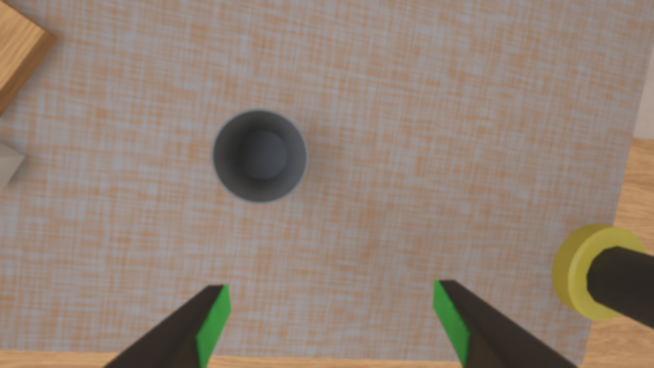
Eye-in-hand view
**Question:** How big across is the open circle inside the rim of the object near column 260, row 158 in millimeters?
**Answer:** 49

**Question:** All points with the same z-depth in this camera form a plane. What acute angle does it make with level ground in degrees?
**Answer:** 12

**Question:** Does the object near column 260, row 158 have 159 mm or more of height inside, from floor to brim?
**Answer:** Nope.

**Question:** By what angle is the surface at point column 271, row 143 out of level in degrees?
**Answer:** 0

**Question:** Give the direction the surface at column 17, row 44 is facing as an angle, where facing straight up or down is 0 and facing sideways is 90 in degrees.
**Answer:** 0

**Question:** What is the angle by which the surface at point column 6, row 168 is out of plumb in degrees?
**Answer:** 0

